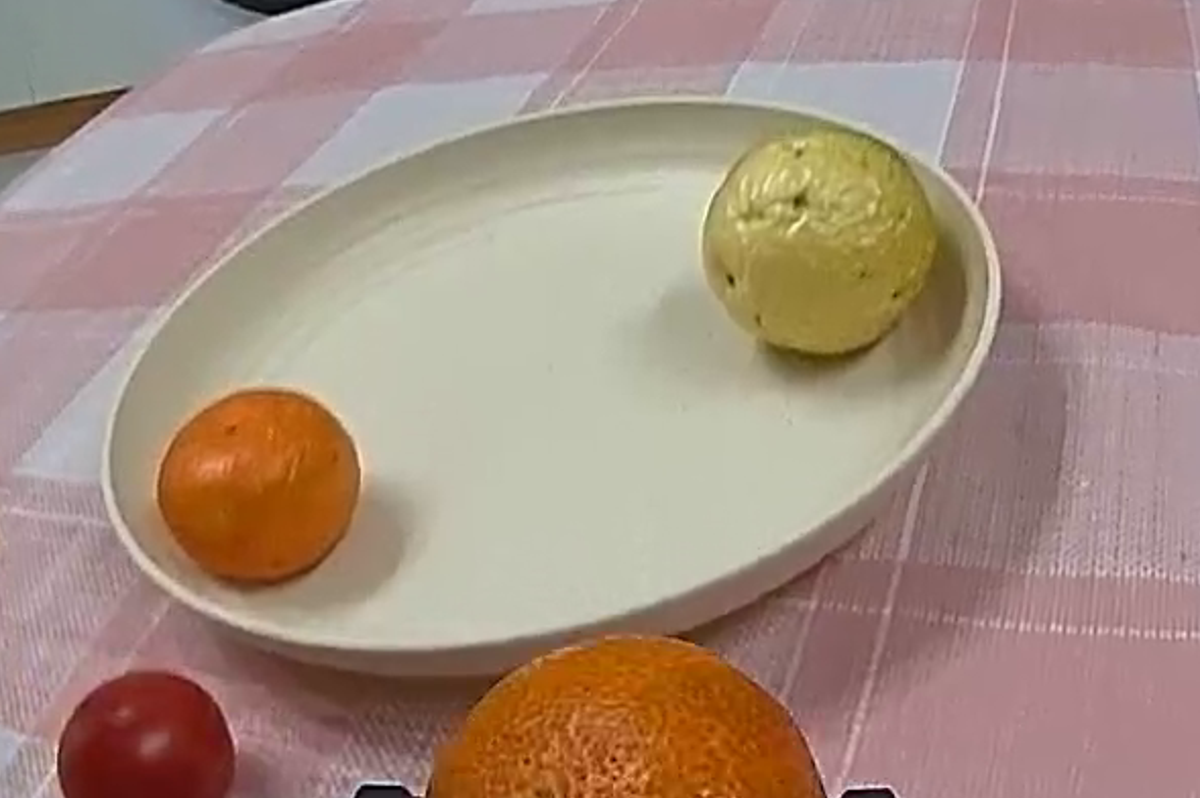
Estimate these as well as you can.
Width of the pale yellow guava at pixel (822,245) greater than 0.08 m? nope
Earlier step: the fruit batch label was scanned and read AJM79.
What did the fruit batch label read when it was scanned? AJM79
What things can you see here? A plate, several round fruits, a checked tablecloth
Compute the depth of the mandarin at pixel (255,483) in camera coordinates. 0.230 m
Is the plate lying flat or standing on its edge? The plate is lying flat on the cloth.
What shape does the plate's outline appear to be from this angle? Oval
